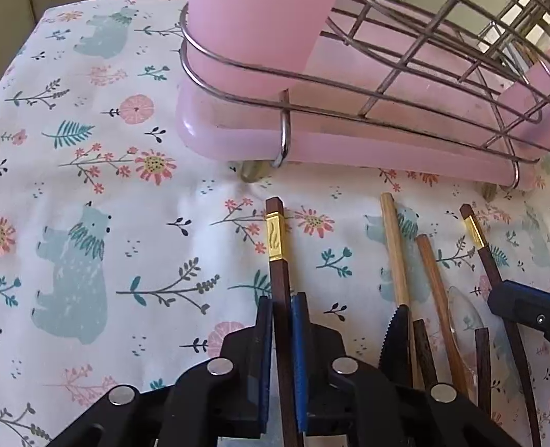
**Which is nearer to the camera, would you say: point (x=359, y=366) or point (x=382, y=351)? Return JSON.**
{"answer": "point (x=359, y=366)"}

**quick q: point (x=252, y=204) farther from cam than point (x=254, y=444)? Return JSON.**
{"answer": true}

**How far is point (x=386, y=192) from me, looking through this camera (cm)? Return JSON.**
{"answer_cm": 17.1}

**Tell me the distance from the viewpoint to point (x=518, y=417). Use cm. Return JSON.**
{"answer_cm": 13.8}

